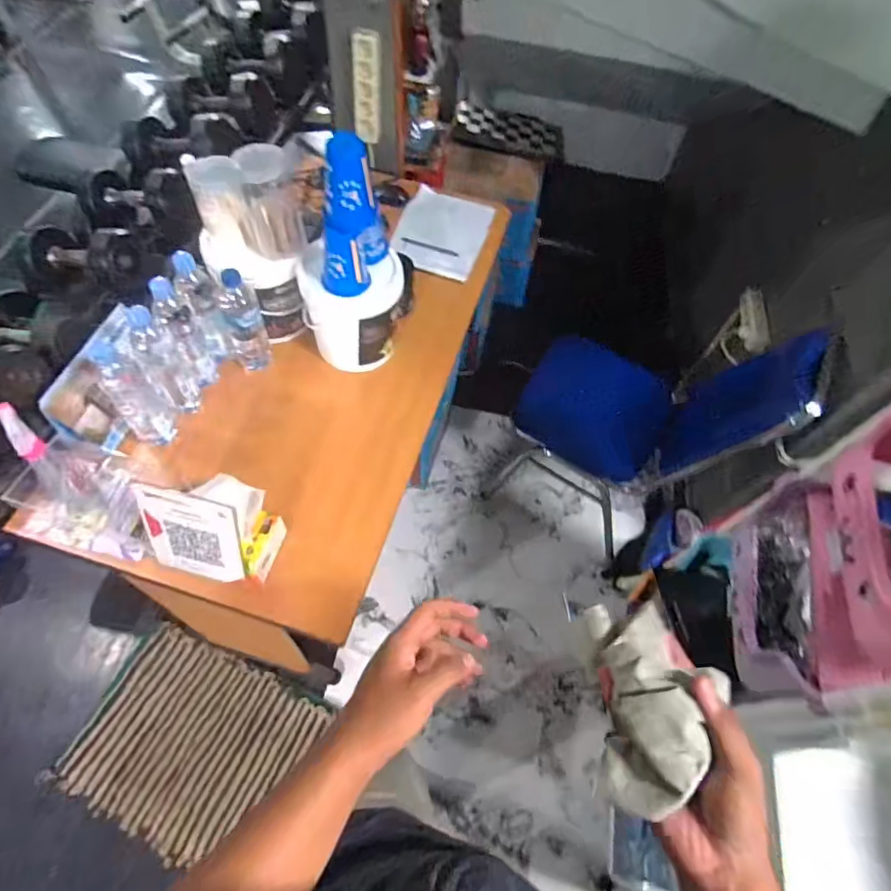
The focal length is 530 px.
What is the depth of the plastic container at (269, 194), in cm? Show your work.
Edges: (261, 143), (277, 260)
True size: about 22.3 cm
Size in the image = sqrt((277 - 261)^2 + (260 - 143)^2) = 118 px
Depth = focal length * true size / size in the image = 530 * 22.3 / 118 = 100.2 cm
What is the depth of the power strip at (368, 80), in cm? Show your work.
Edges: (365, 28), (369, 145)
True size: about 31.7 cm
Size in the image = sqrt((369 - 365)^2 + (145 - 28)^2) = 117 px
Depth = focal length * true size / size in the image = 530 * 31.7 / 117 = 143.6 cm
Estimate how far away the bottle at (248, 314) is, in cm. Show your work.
Edges: (227, 268), (258, 370)
True size: about 21.1 cm
Size in the image = sqrt((258 - 227)^2 + (370 - 268)^2) = 107 px
Depth = focal length * true size / size in the image = 530 * 21.1 / 107 = 104.5 cm
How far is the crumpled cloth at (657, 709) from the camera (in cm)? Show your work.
Edges: (650, 598), (674, 813)
True size: about 16.8 cm
Size in the image = sqrt((674 - 650)^2 + (813 - 598)^2) = 216 px
Depth = focal length * true size / size in the image = 530 * 16.8 / 216 = 41.2 cm
